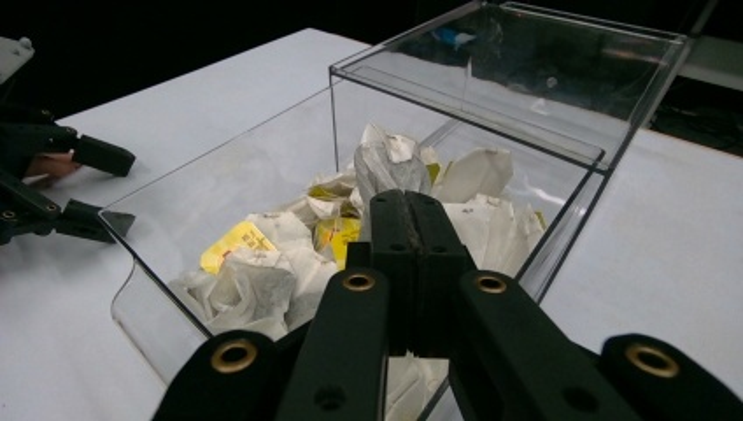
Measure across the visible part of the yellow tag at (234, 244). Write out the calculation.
Real size ≈ 3.1 cm
Opposite edges: (202, 258), (262, 234)
Size in the image = √((262 - 202)² + (258 - 234)²) = 65 px
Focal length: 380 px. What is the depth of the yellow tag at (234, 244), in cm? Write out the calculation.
Distance = focal length × real size / size in the image = 380 × 3.1 / 65 = 18.1 cm
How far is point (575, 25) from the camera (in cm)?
28.1
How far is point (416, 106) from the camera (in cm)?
20.4
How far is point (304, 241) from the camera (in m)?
0.20
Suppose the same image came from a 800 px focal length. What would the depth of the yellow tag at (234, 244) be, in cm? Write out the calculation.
Distance = focal length × real size / size in the image = 800 × 3.1 / 65 = 38.2 cm
